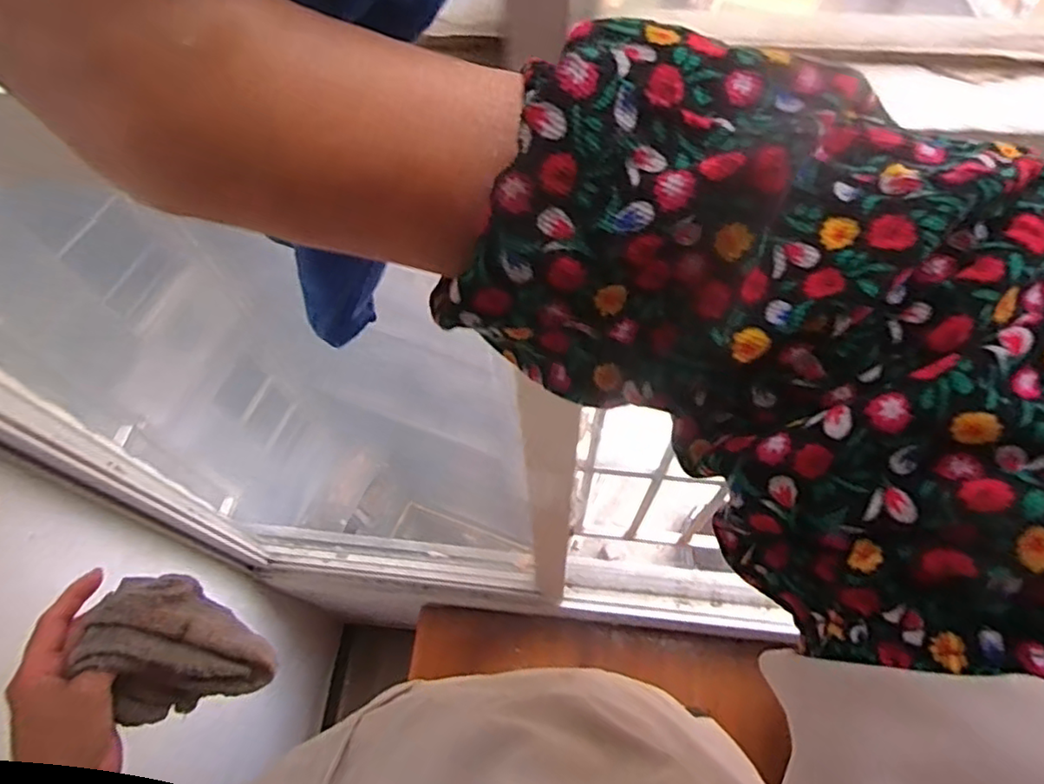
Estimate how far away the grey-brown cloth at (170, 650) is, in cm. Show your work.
Edges: (63, 651), (275, 651)
Physical size ≈ 15.8 cm
Apparent size = 275 - 63 = 212 px
Focal length ≈ 620 px
Distance from the camera = focal length × physical size / apparent size = 620 × 15.8 / 212 = 46.2 cm
